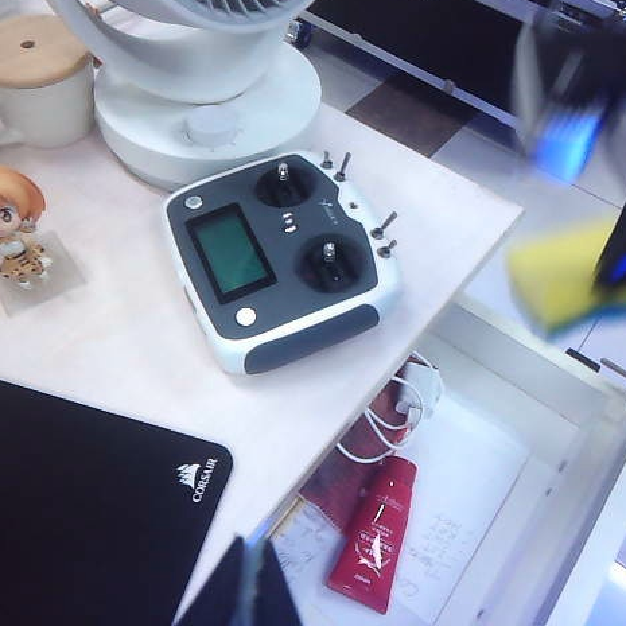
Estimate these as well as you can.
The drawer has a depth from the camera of 438 mm.
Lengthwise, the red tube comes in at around 124 mm.
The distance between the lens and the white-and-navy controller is 442 mm.
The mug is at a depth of 504 mm.
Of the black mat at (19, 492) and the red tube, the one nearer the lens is the black mat.
